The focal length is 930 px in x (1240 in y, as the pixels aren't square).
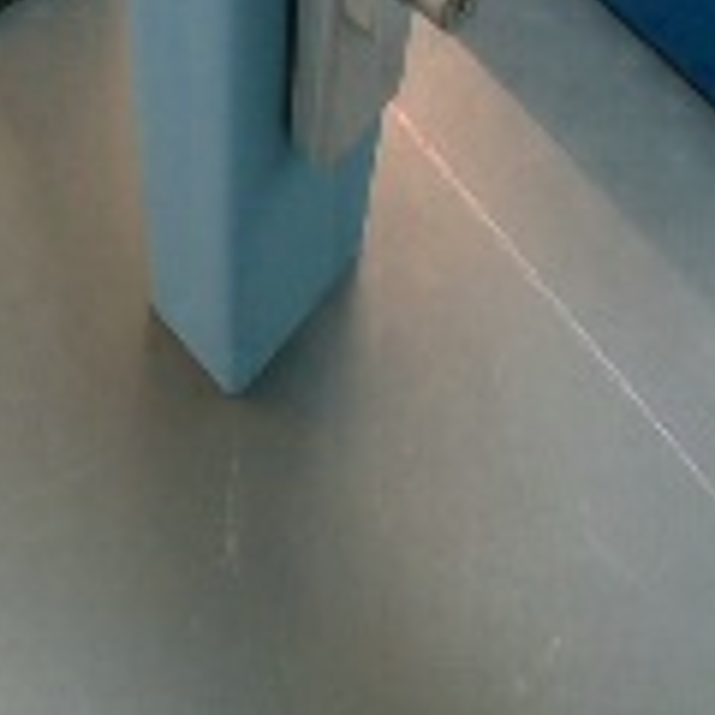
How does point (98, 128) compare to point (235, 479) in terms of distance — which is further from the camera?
point (98, 128)

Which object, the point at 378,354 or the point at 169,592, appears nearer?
the point at 169,592

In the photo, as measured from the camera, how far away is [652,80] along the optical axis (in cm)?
22.4

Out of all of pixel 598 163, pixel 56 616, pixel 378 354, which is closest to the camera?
pixel 56 616

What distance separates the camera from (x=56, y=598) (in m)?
0.163

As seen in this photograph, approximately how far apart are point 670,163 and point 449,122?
0.158 feet

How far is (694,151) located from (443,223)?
0.196 ft

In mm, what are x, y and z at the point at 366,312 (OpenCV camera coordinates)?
(1, -7, 192)

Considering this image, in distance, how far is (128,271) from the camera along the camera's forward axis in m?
0.190

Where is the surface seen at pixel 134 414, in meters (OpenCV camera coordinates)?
(-0.043, 0.008, 0.177)

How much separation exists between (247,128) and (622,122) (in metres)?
0.111

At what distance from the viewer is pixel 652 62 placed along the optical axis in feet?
0.742

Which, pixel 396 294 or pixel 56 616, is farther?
pixel 396 294

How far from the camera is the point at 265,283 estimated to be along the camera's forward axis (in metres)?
0.170

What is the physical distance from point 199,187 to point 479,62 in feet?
0.312

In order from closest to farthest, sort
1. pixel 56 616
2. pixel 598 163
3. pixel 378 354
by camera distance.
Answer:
pixel 56 616
pixel 378 354
pixel 598 163

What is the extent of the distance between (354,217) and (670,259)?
0.222 feet

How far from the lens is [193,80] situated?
13.4cm

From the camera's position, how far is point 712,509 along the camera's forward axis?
7.21 inches

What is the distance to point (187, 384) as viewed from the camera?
7.13 inches

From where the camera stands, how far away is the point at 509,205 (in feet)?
0.674

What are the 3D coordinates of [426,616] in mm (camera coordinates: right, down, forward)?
(11, 33, 170)

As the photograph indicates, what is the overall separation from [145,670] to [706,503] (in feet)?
0.340
